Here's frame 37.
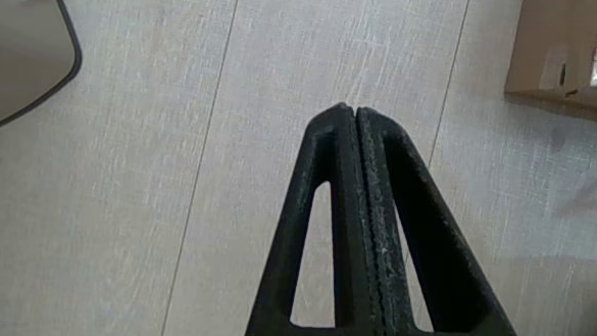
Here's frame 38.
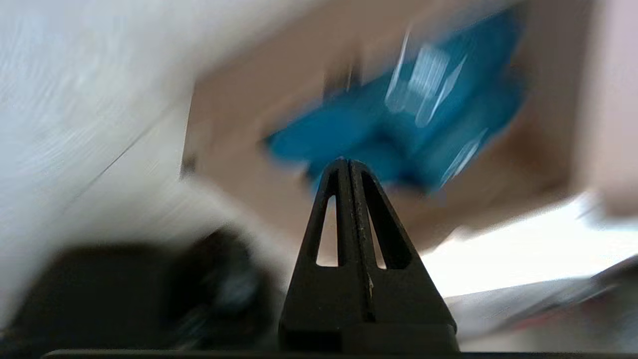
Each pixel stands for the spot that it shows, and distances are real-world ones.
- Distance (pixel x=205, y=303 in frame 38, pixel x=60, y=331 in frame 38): 7.1 inches
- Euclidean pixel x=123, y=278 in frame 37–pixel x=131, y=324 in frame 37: 1.8 inches
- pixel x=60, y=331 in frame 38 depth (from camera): 16.4 inches
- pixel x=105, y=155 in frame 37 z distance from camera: 24.9 inches
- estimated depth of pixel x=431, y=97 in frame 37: 25.0 inches
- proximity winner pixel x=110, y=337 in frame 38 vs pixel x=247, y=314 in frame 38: Pixel x=110, y=337 in frame 38
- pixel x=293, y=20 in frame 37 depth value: 24.7 inches
